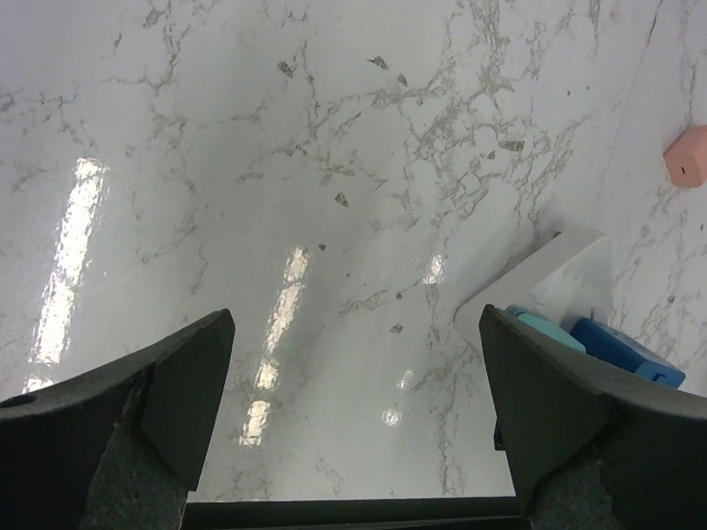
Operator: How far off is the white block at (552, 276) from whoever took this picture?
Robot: 32.4 centimeters
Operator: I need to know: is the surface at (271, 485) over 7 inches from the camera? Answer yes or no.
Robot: yes
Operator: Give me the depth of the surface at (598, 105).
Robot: 36.5 centimeters
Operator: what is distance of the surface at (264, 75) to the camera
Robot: 25.1 centimeters
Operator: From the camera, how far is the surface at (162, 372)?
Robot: 9.8 centimeters
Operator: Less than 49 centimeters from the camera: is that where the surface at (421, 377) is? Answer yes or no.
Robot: yes
